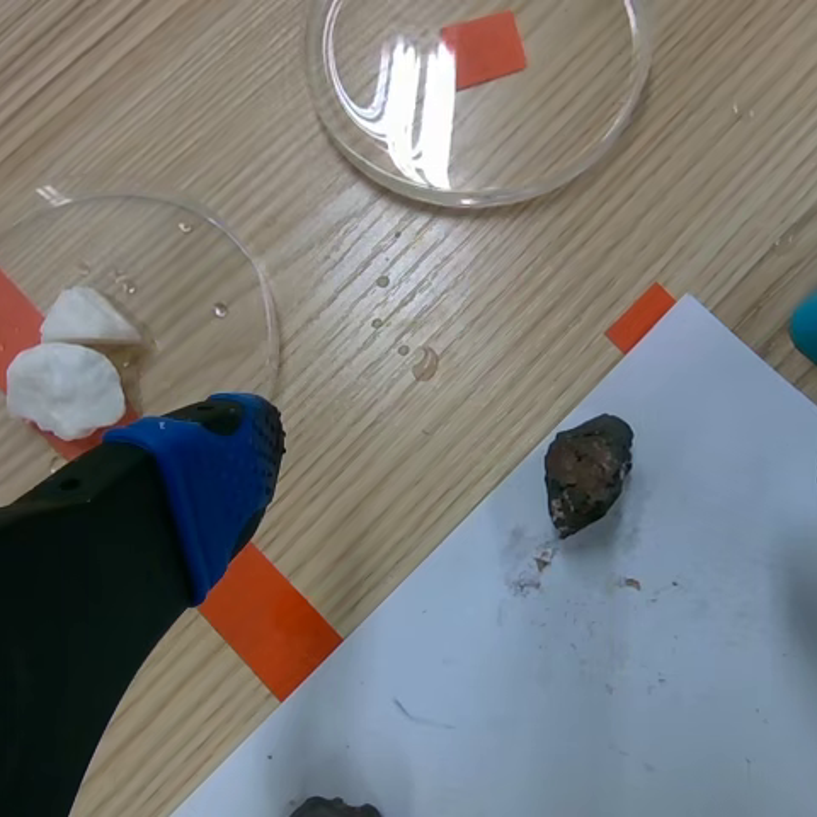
the white paper depth estimate ... 151 millimeters.
the dark brown mineral width, estimated ... 17 millimeters.
Distance (the dark brown mineral at (586, 474), the empty petri dish at (470, 84)) ... 112 millimeters.
